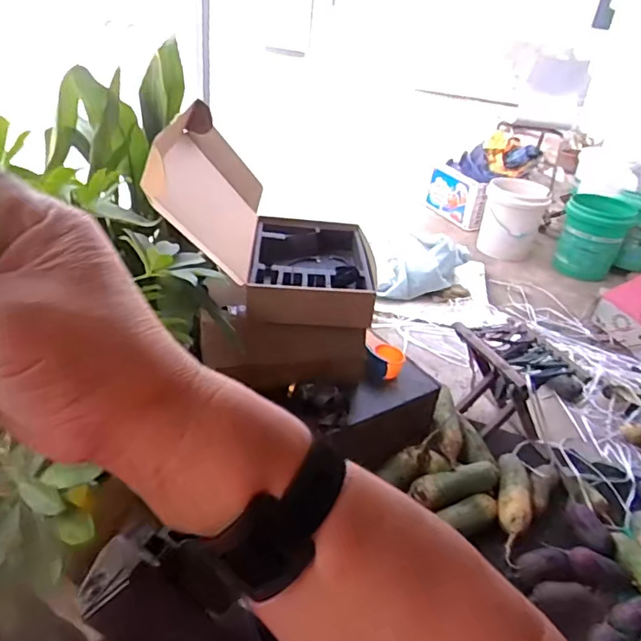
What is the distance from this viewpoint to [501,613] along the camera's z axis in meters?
0.241

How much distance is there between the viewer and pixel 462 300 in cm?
193.5

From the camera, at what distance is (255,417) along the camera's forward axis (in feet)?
0.701

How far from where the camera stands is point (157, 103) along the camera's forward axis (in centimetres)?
100.5

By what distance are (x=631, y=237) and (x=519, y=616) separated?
203.3 centimetres

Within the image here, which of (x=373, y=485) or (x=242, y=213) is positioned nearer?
(x=373, y=485)

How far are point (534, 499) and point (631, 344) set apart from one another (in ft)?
2.647

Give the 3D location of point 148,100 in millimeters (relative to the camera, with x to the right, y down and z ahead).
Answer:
(-326, -418, 995)

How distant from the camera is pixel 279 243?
128.2 centimetres

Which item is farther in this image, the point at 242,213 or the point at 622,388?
the point at 622,388

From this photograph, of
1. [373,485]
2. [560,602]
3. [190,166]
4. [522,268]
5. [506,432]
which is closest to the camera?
[373,485]

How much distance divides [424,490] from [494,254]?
1.429m

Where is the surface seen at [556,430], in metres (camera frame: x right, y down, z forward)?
(0.639, 0.299, 1.421)

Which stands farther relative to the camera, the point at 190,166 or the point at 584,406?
the point at 584,406

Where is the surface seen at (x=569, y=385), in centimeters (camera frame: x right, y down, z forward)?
(69.2, 18.2, 145.9)

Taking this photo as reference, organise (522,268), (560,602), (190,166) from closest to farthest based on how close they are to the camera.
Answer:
(560,602) → (190,166) → (522,268)

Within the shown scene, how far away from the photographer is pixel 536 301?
1.986 meters

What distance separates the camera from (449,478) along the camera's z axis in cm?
113.9

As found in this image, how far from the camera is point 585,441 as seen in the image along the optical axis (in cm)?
136.8

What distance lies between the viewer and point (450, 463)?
3.975 ft

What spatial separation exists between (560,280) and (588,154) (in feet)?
2.638

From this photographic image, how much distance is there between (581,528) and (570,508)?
0.042m

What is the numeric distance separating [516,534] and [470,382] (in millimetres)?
507
